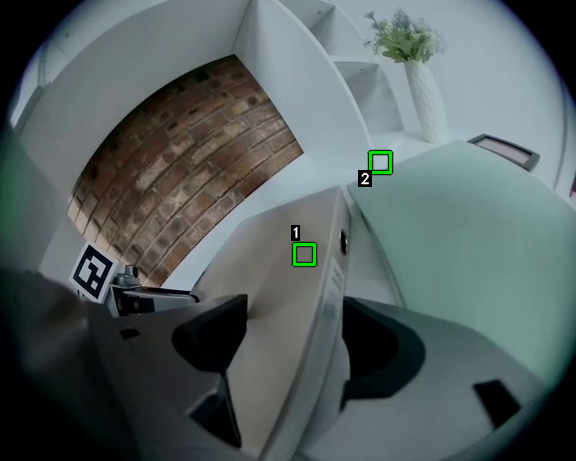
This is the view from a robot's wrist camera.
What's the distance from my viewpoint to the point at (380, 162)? 264 mm
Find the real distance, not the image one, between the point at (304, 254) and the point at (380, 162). 312 mm
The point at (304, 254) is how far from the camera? 102 mm
